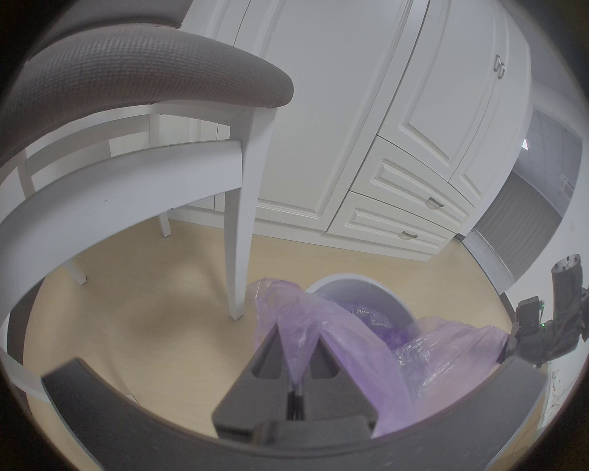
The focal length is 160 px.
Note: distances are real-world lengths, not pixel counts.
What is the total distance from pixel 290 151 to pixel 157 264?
49.7 cm

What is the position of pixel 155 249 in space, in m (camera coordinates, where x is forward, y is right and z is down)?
(0.404, -0.438, 0.043)

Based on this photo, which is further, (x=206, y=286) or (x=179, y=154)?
(x=206, y=286)

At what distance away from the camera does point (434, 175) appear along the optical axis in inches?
16.99

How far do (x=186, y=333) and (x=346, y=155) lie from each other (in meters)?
0.604

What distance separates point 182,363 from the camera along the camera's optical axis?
23.6 centimetres

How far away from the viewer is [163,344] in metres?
0.245

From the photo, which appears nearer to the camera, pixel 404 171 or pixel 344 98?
pixel 344 98

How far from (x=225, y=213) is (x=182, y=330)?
329 mm

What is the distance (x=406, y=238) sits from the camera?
64.9 centimetres

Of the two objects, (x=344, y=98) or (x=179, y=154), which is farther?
(x=344, y=98)

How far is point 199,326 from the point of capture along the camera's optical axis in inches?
12.12

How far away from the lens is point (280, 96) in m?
0.076

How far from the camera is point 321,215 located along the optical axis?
537mm

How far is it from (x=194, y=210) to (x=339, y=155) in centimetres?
49.5

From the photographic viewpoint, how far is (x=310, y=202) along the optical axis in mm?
499

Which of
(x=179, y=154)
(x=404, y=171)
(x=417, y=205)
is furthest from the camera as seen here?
(x=417, y=205)

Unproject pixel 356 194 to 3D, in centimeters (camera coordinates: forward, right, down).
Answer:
(48.3, 20.2, -13.4)

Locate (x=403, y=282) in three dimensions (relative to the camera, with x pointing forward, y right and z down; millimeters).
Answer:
(633, 506, 214)

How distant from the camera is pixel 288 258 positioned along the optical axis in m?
0.553

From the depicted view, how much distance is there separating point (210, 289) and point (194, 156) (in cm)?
39.5

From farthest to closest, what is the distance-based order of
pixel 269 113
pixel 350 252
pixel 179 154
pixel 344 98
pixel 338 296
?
1. pixel 350 252
2. pixel 344 98
3. pixel 338 296
4. pixel 269 113
5. pixel 179 154

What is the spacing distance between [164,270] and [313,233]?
51.4cm
